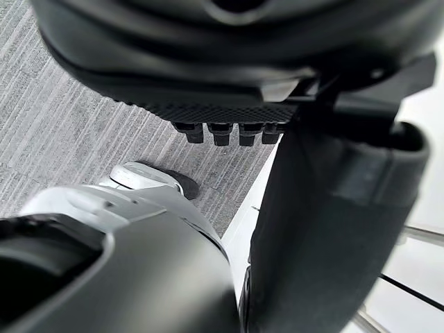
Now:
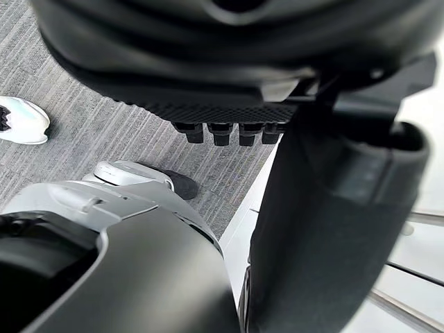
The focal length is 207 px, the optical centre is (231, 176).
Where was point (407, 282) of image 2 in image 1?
[397, 299]
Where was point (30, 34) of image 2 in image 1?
[30, 37]
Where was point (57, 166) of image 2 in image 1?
[62, 167]
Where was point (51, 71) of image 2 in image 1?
[52, 73]
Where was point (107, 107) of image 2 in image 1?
[107, 107]
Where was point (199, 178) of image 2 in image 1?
[201, 175]
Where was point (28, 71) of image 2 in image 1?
[29, 74]
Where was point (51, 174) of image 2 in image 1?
[57, 175]
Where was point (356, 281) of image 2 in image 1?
on the gripper
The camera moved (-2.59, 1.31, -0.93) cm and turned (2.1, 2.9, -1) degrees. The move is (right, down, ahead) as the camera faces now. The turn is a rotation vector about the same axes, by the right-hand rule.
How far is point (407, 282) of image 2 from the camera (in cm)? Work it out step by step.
In image 1: (397, 299)
Lens distortion: small
Without the rotation = (397, 299) rotated by (-2.1, -2.9, 1) degrees = (382, 307)
Shift in x = 382 − 407 = -25 px
Pixels from centre = 382 − 231 = 151 px
Depth = (focal length × move right − pixels from centre × move ahead) ÷ shift = (207 × (-2.59) − 151 × (-0.93)) ÷ (-25) = (-536.13 − (-140.43)) ÷ (-25) = -395.7 ÷ (-25) = 15.8 cm
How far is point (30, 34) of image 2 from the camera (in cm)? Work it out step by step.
In image 1: (30, 37)
Lens distortion: too large to triangulate
Depth by eye ≈ 53.3 cm
